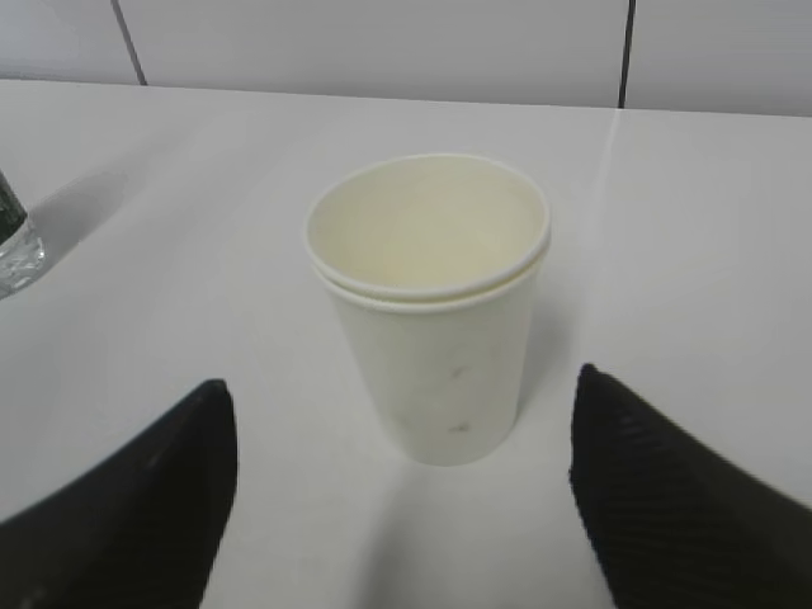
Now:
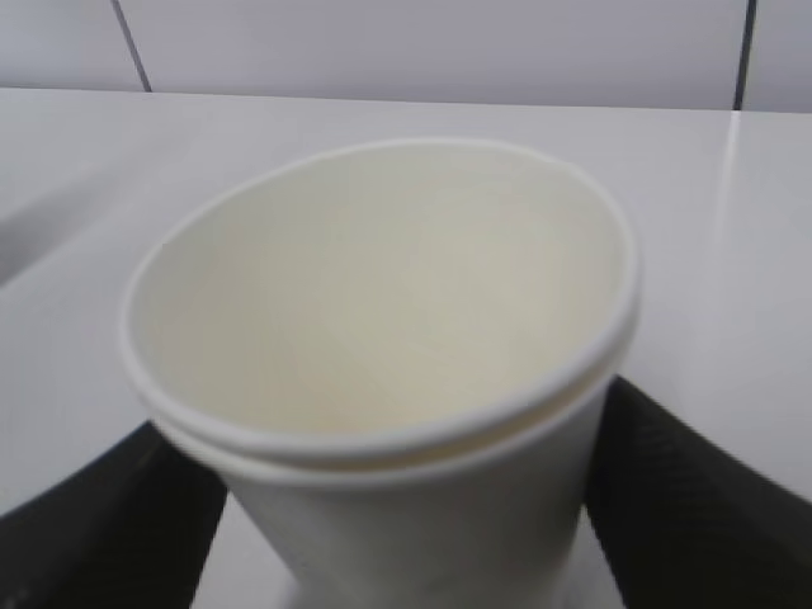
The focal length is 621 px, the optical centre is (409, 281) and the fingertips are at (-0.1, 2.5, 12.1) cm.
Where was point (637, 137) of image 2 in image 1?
[548, 127]
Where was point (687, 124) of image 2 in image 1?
[583, 118]
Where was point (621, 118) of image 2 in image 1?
[536, 112]
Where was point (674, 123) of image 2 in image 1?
[574, 117]
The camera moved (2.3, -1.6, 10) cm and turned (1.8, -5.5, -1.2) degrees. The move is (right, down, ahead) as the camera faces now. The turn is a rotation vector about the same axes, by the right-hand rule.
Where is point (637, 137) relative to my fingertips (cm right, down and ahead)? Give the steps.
Match in image 1: (548, 127)
Lens distortion: small, but there's too little parallax to triangulate reliably
Depth ≈ 29.4 cm
Right of the camera = (x - centre x) * depth / focal length = (637 - 409) * 29.4 / 621 = 10.8 cm
Down from the camera = (y - centre y) * depth / focal length = (137 - 281) * 29.4 / 621 = -6.8 cm
From the fingertips = (right, down, depth) - fingertips = (10.8, -6.8, 29.4) - (-0.1, 2.5, 12.1) = (10.9, -9.3, 17.3) cm
Between the fingers? no
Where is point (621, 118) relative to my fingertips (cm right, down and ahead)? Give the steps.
Match in image 1: (536, 112)
Lens distortion: small, but there's too little parallax to triangulate reliably
Depth ≈ 31.3 cm
Right of the camera = (x - centre x) * depth / focal length = (621 - 409) * 31.3 / 621 = 10.7 cm
Down from the camera = (y - centre y) * depth / focal length = (118 - 281) * 31.3 / 621 = -8.2 cm
From the fingertips = (right, down, depth) - fingertips = (10.7, -8.2, 31.3) - (-0.1, 2.5, 12.1) = (10.8, -10.7, 19.2) cm
Between the fingers? no
